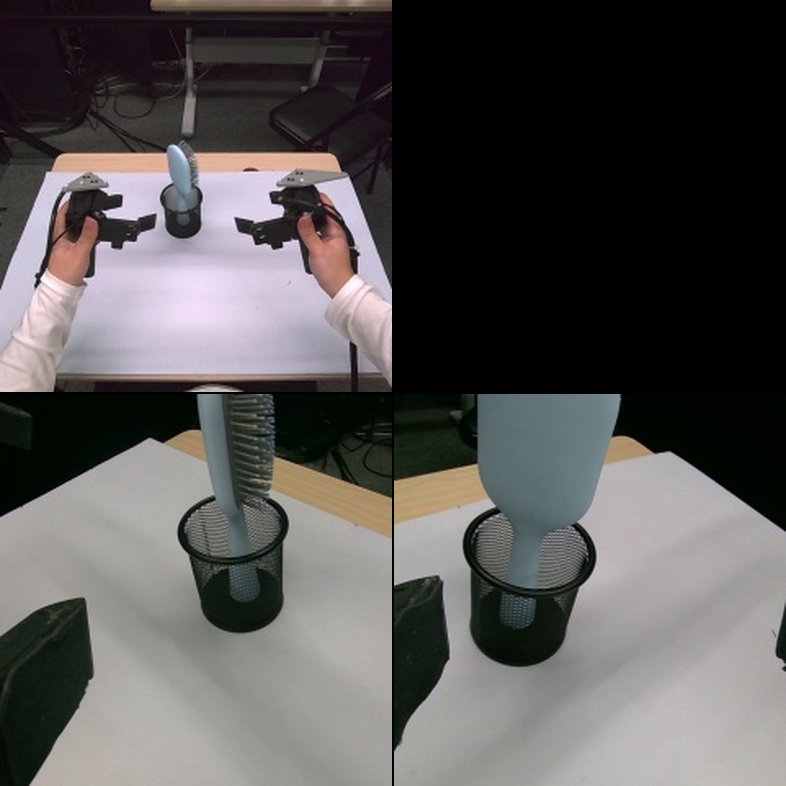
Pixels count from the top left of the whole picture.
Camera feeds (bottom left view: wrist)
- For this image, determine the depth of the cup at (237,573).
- 273 mm
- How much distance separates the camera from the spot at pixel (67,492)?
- 545 mm
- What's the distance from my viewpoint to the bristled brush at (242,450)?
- 215 mm
